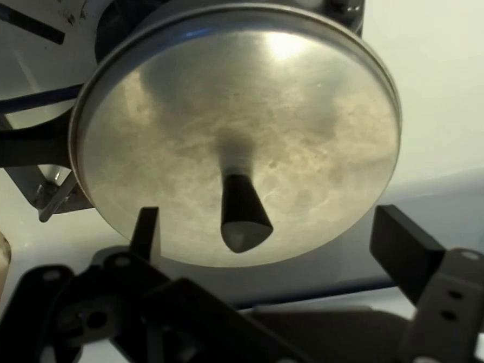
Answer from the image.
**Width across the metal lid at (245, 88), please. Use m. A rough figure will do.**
Roughly 0.15 m

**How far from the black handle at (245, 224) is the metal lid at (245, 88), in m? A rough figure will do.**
Roughly 0.06 m

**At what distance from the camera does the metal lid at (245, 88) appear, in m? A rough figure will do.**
Roughly 0.16 m

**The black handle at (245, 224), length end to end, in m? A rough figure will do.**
Roughly 0.03 m

